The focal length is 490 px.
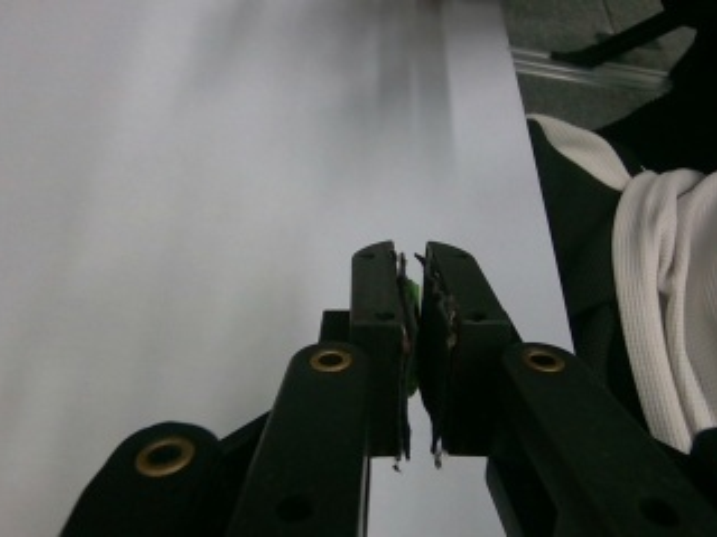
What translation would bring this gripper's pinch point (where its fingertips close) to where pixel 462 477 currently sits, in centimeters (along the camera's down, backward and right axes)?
(6.8, -6.1, 2.7)

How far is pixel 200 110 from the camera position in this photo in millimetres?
238

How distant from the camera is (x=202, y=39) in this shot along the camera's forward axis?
262 millimetres

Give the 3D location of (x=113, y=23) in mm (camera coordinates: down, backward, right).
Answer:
(-131, -259, -131)

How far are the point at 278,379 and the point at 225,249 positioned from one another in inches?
2.38

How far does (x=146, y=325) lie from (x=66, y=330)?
0.03 m

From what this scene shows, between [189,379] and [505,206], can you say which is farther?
[505,206]

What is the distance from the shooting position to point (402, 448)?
83 millimetres

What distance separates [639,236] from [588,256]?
0.03 meters

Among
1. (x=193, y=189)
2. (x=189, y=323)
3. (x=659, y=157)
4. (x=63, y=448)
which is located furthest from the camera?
(x=659, y=157)

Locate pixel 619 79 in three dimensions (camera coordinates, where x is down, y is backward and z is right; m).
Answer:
(-0.528, -1.341, 0.728)

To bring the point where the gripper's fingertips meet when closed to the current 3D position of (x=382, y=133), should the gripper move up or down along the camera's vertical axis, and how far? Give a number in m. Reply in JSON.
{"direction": "up", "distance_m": 0.076}

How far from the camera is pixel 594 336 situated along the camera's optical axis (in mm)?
251

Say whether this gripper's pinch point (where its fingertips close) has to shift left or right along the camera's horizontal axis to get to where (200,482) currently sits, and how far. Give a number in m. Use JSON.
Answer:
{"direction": "left", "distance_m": 0.028}

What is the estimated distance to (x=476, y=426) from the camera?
79 mm

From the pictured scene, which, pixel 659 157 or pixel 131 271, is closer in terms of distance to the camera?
pixel 131 271

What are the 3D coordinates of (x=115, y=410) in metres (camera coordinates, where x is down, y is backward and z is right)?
(0.050, -0.169, -0.085)

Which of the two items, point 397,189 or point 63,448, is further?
point 397,189

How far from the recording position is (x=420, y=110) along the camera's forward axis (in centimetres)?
25.7

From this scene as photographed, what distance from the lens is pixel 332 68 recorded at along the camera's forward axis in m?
0.26

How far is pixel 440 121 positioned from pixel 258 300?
0.14m

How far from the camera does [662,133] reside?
35.6cm

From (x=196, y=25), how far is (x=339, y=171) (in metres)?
0.12

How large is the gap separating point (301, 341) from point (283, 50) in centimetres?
16.8

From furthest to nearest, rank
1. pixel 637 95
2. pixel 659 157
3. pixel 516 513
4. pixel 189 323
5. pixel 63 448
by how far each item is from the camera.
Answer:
pixel 637 95 > pixel 659 157 > pixel 189 323 > pixel 63 448 > pixel 516 513

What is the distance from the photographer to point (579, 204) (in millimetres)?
305

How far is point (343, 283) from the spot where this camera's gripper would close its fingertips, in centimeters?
9.2
